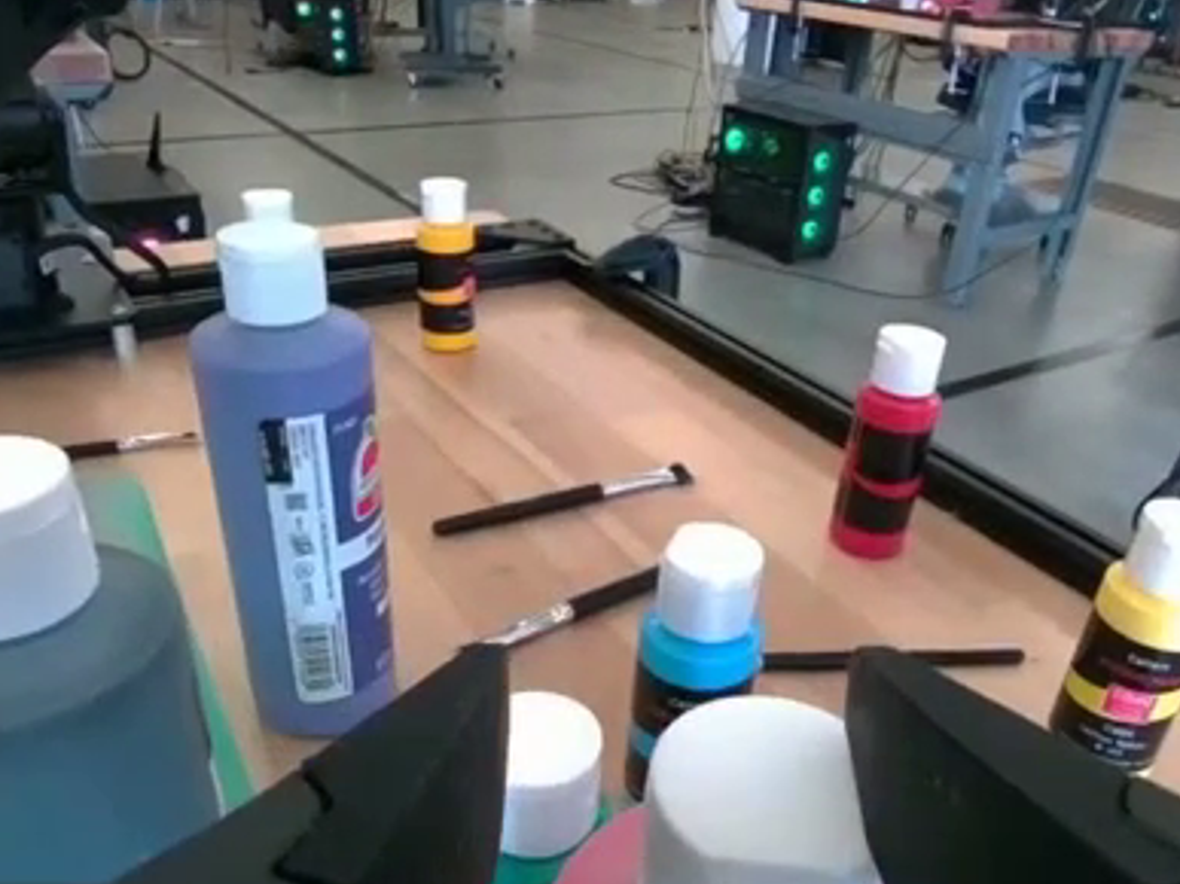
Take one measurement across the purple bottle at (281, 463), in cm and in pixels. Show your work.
True span ≈ 4.6 cm
Edge pixels: (213, 469), (377, 456)
Span in the image = √((377 − 213)² + (469 − 456)²) = 165 px
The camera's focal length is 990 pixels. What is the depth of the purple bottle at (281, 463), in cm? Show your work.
Distance from the camera = focal length × true span ÷ span in the image = 990 × 4.6 ÷ 165 = 27.6 cm
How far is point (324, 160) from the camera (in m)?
4.315
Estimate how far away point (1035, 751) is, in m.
0.079
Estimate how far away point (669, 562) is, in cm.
25.8
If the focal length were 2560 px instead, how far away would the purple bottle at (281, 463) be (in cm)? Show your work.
Distance from the camera = focal length × true span ÷ span in the image = 2560 × 4.6 ÷ 165 = 71.4 cm
